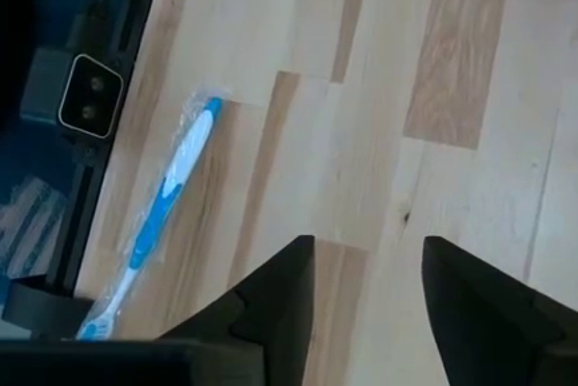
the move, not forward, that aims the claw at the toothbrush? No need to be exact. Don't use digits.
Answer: Left one hundred fifty-three millimetres; down one hundred twenty-two millimetres
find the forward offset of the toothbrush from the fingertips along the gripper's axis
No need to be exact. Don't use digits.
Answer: One hundred twenty millimetres
